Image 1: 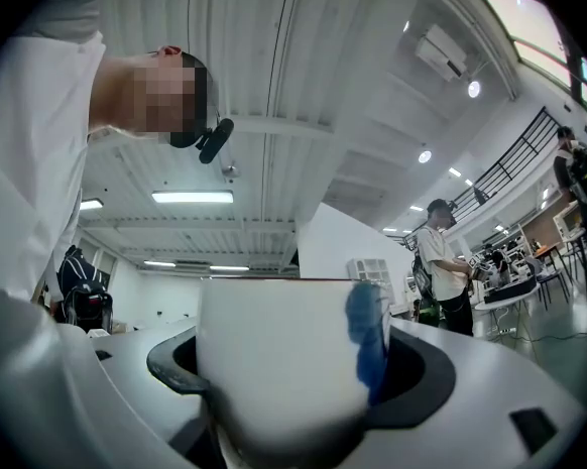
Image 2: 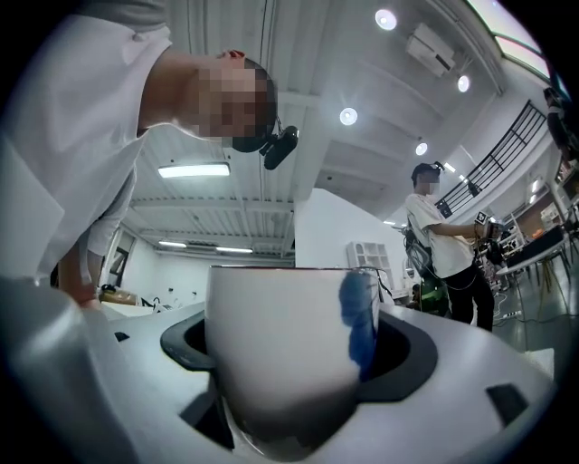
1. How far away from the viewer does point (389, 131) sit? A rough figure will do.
2.8 m
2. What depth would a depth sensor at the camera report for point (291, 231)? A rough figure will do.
3.4 m
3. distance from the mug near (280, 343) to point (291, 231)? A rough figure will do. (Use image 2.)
3.3 m
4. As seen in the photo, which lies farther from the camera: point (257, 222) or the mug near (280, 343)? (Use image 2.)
Point (257, 222)
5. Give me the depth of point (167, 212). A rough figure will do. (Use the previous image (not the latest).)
2.4 m
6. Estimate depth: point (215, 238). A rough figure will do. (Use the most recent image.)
4.1 m
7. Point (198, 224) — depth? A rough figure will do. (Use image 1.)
2.7 m
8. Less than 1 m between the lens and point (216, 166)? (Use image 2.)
No
